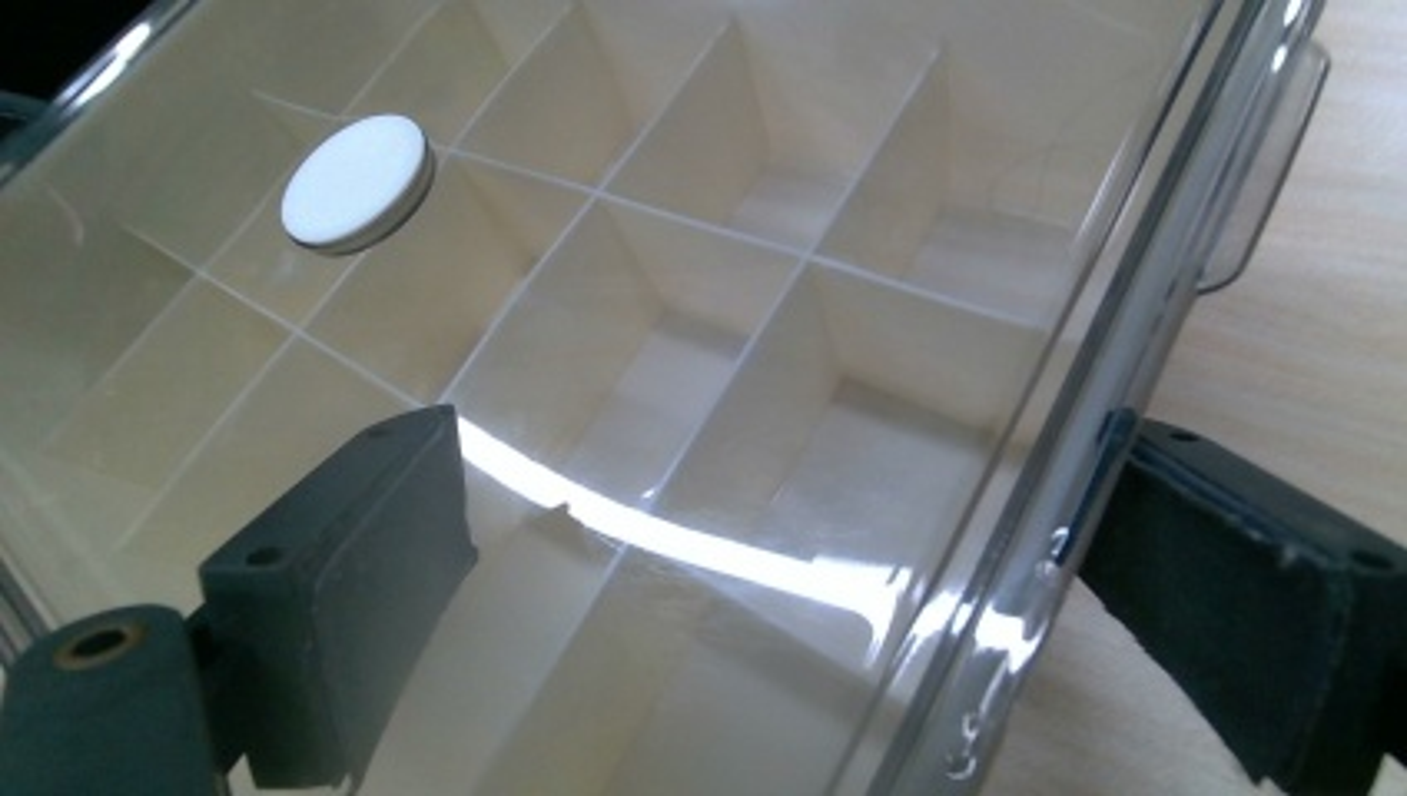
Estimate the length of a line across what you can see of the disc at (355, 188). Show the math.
Real size ≈ 3.3 cm
Edge pixels: (301, 243), (419, 126)
Size in the image = √((419 - 301)² + (243 - 126)²) = 166 px
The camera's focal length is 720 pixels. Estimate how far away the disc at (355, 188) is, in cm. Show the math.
Depth = focal length · real size / size in the image = 720 · 3.3 / 166 = 14.3 cm
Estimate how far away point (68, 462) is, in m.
0.20
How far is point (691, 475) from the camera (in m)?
0.14
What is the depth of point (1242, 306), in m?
0.16
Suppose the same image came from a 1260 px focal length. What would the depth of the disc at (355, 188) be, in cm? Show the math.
Depth = focal length · real size / size in the image = 1260 · 3.3 / 166 = 25.0 cm
